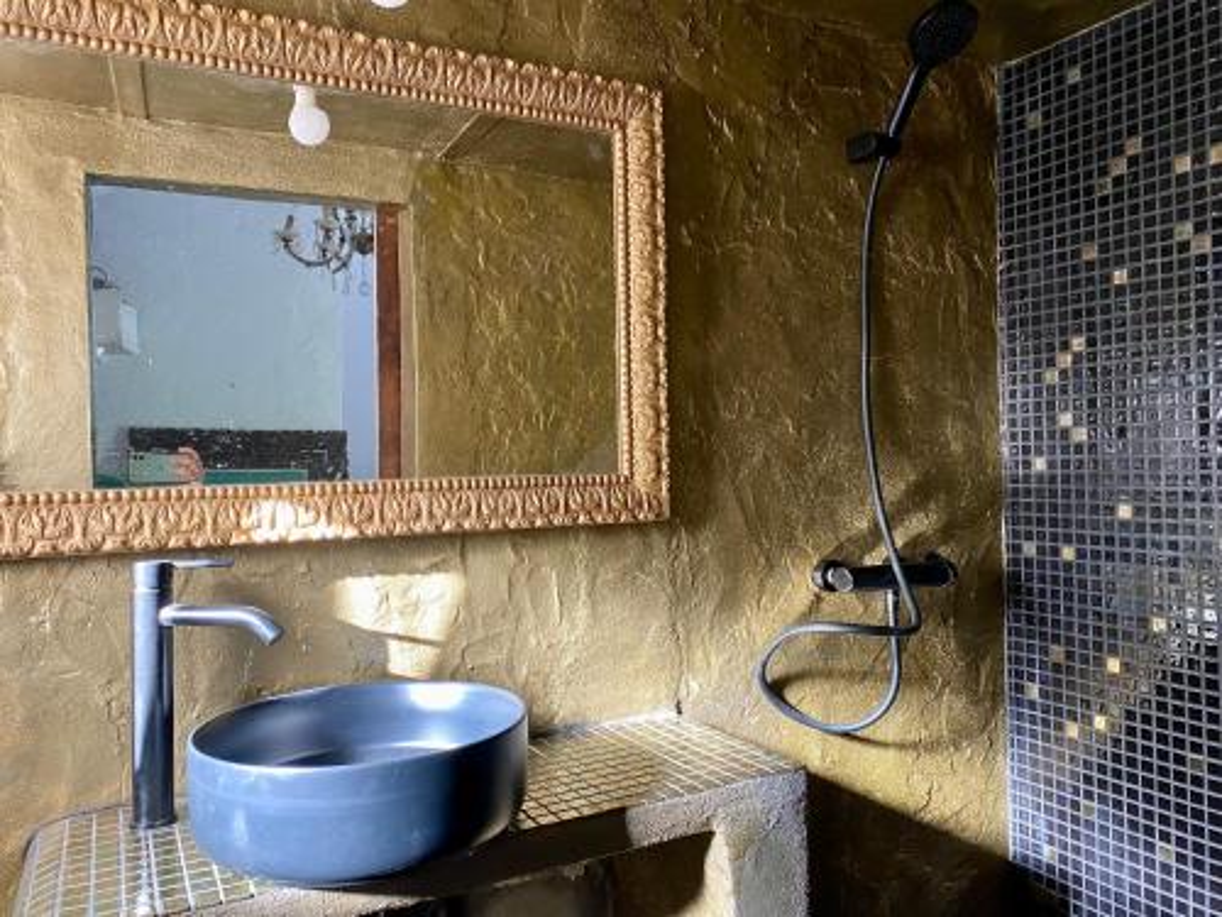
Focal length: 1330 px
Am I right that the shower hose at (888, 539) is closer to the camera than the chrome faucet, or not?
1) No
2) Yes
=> 1
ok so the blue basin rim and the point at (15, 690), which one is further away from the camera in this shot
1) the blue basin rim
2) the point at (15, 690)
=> 2
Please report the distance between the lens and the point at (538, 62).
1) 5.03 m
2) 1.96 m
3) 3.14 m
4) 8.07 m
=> 2
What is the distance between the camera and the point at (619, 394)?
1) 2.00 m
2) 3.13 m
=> 1
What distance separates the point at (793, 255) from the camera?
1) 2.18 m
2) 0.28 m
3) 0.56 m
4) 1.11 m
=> 1
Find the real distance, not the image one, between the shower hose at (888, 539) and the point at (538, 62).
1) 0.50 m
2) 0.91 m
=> 2
